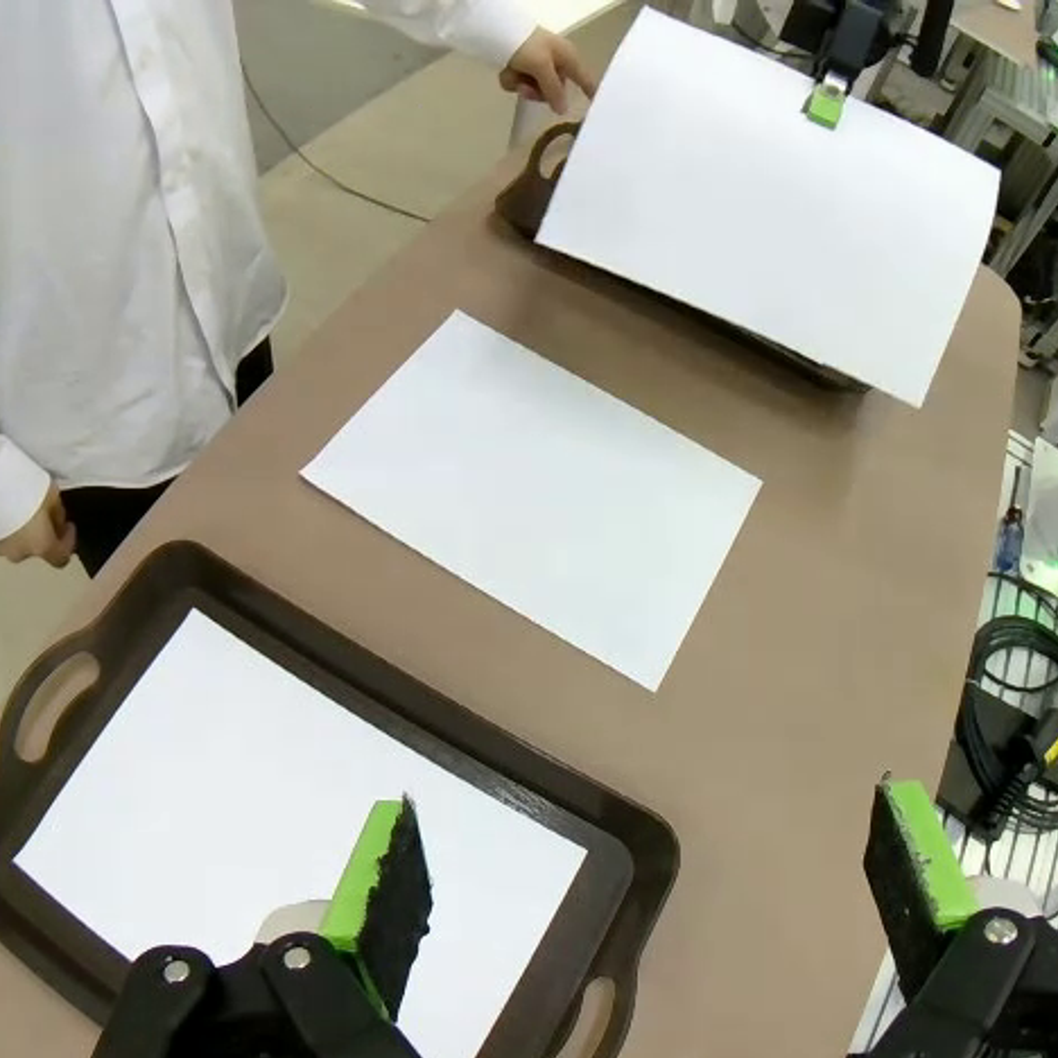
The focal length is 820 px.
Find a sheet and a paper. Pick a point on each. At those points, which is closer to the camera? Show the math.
Sheet: at (224, 792), depth: about 44.4 cm
Paper: at (545, 491), depth: about 60.4 cm
Comparison: 44.4 < 60.4
Closer to the camera: sheet
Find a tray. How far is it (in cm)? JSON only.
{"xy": [606, 916], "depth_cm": 46.6}
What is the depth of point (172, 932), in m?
0.395
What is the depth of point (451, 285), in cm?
68.3
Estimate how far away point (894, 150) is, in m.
0.533
